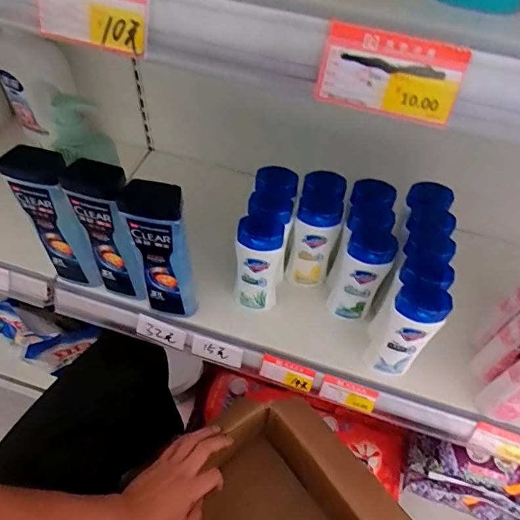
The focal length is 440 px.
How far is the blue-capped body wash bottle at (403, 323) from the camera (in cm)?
51.1
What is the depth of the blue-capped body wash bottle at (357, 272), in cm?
55.2
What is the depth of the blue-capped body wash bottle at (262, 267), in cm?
56.1
